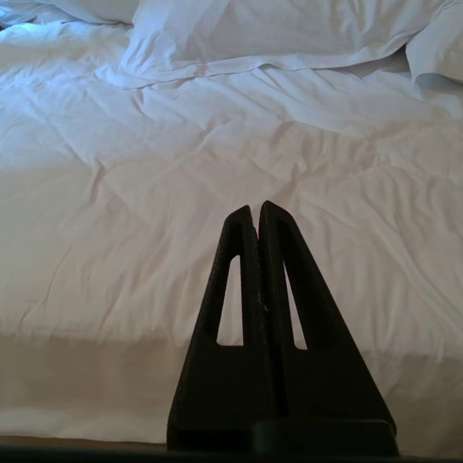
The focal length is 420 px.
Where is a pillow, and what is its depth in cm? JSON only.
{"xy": [197, 39], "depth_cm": 93.5}
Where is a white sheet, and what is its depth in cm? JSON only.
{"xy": [20, 208], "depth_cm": 62.2}
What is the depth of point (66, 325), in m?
0.502
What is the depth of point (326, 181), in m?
0.653
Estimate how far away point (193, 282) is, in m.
0.517
